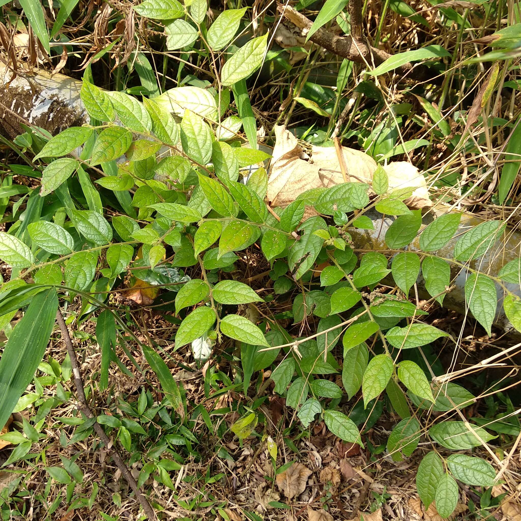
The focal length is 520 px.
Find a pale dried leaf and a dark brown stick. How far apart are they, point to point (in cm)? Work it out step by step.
Pale dried leaf: at (293, 480), depth ≈ 93.3 cm
Dark brown stick: at (352, 45), depth ≈ 88.6 cm
Offset in the image plane ≈ 77.2 cm
Depth offset = 93.3 - 88.6 = 4.7 cm
Distance = sqrt(offset in the image plane^2 + depth offset^2) = sqrt(77.2^2 + 4.7^2) = 77.3 cm
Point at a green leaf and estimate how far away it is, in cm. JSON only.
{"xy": [409, 58], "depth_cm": 84.3}
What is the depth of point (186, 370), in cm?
97.8
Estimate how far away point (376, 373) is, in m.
0.665
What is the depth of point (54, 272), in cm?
71.1
